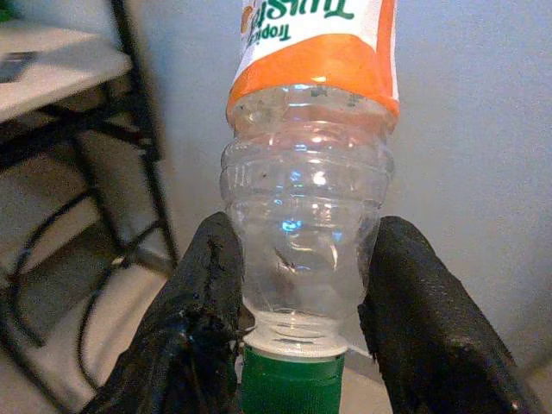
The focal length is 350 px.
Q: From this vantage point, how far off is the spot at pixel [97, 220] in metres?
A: 0.845 meters.
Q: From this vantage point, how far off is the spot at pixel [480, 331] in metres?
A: 0.057 meters.
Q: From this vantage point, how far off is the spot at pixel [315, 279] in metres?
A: 0.081 meters.
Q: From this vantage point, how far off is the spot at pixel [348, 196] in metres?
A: 0.080 meters.
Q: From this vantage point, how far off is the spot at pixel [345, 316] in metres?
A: 0.084 meters.
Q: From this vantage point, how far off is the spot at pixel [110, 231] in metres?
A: 0.870 meters.
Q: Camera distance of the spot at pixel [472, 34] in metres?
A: 0.372 meters.
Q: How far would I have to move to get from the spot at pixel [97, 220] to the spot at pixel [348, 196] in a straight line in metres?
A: 0.887 meters.
